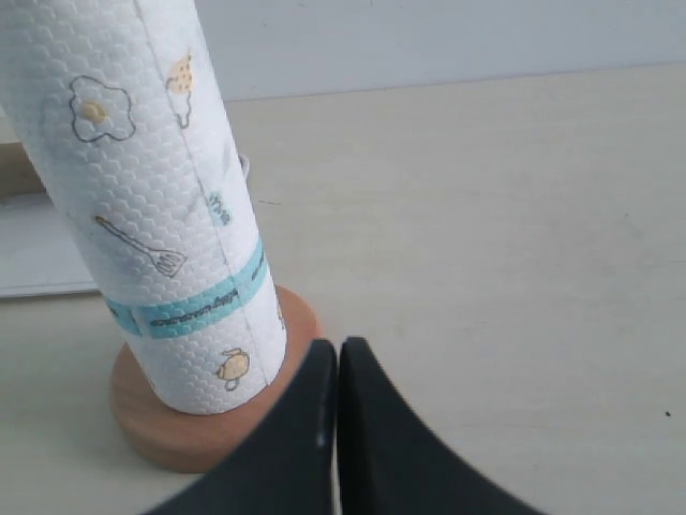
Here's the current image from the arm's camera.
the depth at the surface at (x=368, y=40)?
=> Close to 626 millimetres.
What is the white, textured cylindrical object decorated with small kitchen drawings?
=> It is a roll of paper towels.
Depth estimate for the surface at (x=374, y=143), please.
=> It's roughly 551 millimetres from the lens.
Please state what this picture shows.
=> The picture shows a patterned paper towel roll on a round brown base on a light-coloured surface, with the dark fingers of a gripper in the foreground.
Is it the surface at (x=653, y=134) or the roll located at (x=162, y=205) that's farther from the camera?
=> The surface at (x=653, y=134) is further.
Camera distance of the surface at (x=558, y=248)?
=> The camera is 385 millimetres from the surface at (x=558, y=248).
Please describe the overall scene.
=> A white paper towel roll with printed kitchen motifs and a blue band stands on a round brown base at the left of a pale tabletop. Behind it, a flat white object and a brown item are partly visible, while the right side of the surface is largely empty. Two dark, pointed gripper fingers extend into view from the bottom edge.
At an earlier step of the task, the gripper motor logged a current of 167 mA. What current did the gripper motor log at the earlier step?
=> The gripper motor logged a current of 167 mA.
